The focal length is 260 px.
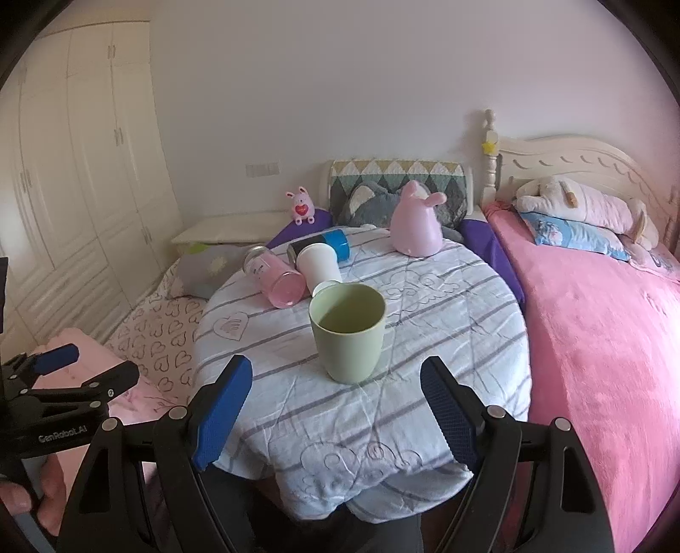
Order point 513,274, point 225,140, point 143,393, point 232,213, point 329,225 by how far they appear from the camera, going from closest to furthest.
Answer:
point 143,393 → point 513,274 → point 329,225 → point 225,140 → point 232,213

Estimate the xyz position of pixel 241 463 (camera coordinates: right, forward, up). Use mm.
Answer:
(-158, 356, -289)

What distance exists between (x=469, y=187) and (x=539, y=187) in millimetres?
384

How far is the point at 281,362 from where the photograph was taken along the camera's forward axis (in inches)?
13.13

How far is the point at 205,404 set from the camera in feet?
0.251

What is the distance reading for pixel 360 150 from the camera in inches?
49.37

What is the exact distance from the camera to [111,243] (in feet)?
4.340

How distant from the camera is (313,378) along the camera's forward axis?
0.308 meters

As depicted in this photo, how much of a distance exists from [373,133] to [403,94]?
0.914 ft

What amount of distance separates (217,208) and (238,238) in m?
0.602

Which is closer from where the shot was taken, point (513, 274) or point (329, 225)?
point (513, 274)

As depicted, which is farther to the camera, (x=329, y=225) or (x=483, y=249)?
(x=329, y=225)

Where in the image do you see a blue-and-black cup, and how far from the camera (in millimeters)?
(341, 245), 495 millimeters

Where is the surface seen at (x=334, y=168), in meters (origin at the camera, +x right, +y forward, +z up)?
(-0.002, 1.221, 0.620)

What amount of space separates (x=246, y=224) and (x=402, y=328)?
1428mm

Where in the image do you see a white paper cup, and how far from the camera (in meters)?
(319, 266), 0.421 meters

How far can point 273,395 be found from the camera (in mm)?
291

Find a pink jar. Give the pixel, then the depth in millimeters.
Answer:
(276, 280), 395 millimeters

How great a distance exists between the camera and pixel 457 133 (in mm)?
1033

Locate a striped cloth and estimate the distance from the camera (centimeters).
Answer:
(446,339), 33.0 centimeters

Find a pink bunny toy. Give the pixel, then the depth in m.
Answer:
(414,227), 0.490 m

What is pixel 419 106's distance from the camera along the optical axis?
1014mm

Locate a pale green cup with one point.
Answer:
[347, 332]
